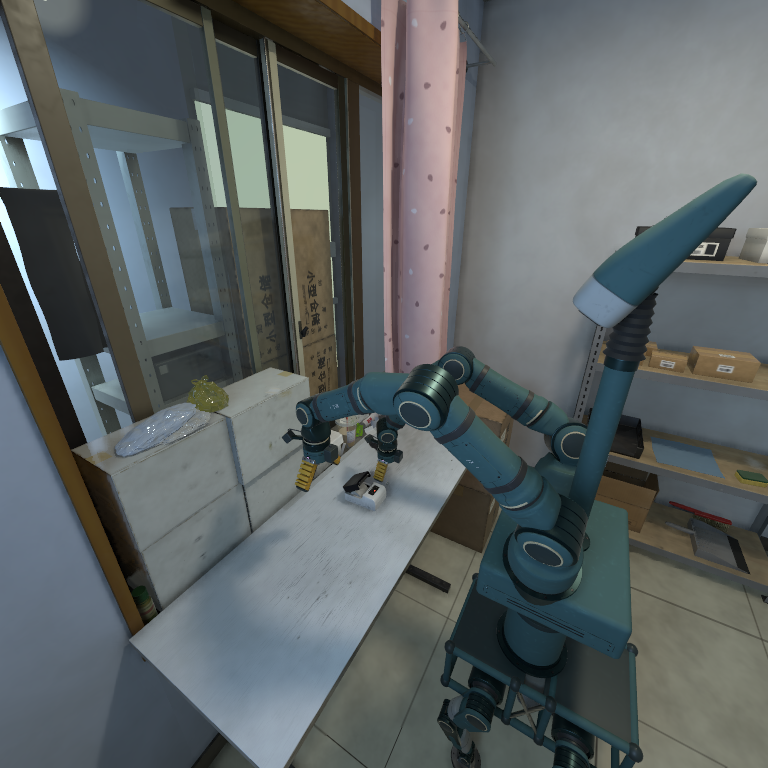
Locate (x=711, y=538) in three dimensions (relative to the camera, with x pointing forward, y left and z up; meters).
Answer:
(1.944, -1.741, -0.822)

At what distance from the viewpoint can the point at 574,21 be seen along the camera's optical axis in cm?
164.5

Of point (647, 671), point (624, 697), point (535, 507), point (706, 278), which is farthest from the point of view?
point (706, 278)

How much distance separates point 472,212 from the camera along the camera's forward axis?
7.034 ft

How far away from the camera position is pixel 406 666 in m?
1.475

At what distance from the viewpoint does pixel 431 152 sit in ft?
4.050

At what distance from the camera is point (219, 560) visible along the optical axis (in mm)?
1054

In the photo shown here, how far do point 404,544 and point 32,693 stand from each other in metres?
0.851

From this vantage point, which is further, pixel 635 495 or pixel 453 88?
pixel 635 495

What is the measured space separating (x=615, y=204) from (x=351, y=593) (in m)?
2.067

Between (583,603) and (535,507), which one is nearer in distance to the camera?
(535,507)

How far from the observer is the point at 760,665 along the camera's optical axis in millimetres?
1486

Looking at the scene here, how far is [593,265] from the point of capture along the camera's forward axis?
193.8 cm

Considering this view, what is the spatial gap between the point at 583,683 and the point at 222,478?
1133 mm

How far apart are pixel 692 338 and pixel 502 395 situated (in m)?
1.509

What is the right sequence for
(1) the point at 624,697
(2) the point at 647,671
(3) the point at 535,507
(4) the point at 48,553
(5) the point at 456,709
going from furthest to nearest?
1. (2) the point at 647,671
2. (5) the point at 456,709
3. (1) the point at 624,697
4. (4) the point at 48,553
5. (3) the point at 535,507

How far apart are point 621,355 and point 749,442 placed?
189.4cm

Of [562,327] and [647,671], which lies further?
[562,327]

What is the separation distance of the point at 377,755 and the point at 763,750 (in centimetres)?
131.8

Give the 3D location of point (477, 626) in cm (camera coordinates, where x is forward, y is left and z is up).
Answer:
(113.2, -28.9, -75.0)

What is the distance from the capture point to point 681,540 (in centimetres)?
193.6

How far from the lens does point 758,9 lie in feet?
4.541

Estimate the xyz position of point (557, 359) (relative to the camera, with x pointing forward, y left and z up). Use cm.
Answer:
(219.9, -104.3, 14.7)
